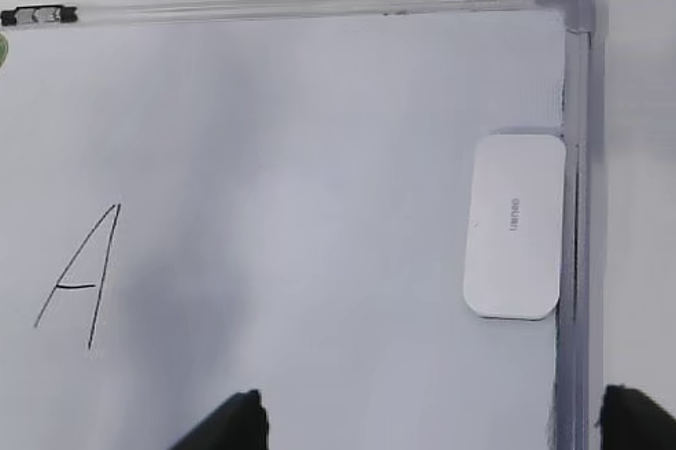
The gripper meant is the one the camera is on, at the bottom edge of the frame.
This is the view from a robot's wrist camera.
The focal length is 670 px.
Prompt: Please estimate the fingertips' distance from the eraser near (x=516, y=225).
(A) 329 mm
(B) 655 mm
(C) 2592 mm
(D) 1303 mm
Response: (A) 329 mm

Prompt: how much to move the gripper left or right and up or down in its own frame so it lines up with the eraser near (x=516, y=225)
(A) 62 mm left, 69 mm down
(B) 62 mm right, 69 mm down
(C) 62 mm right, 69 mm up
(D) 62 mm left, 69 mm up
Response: (B) 62 mm right, 69 mm down

